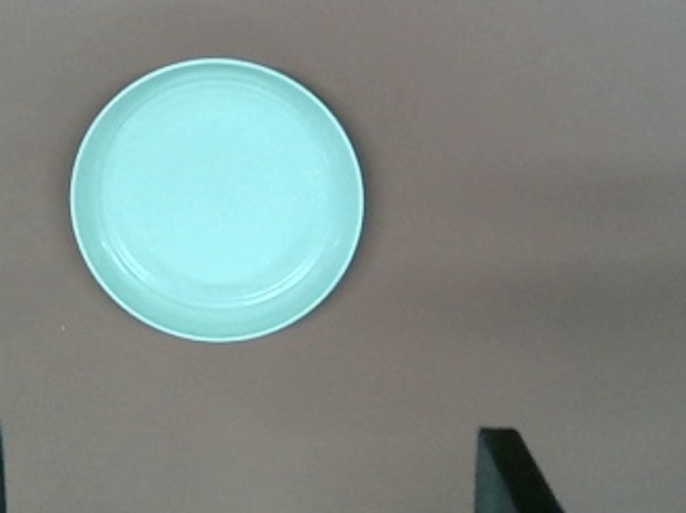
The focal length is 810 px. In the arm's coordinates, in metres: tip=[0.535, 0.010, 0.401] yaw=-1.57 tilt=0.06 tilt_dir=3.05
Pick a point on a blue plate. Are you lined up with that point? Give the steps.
Blue plate: at (219, 190)
Spot straight below the gripper: (281, 138)
Error right in the picture ≈ -0.045 m
Error up in the picture ≈ -0.036 m
Picture right, in the arm's axes = (cos(yaw), sin(yaw)) = (cos(-1.57), sin(-1.57)) = (0.001, -1.000)
Picture up, in the arm's axes = (-sin(yaw), cos(yaw)) = (1.000, 0.001)
Move = error right × picture right + error up × picture up = -0.045 × (0.001, -1.000) + (-0.036) × (1.000, 0.001) = (-0.036, 0.045) m
Target = tip + move = (0.535, 0.010) + (-0.036, 0.045) = (0.499, 0.055) m
Length of the move = √((-0.036)² + 0.045²) = 0.058 m
Lined up (within 0.02 m)? 0.058 ≥ 0.02, so no
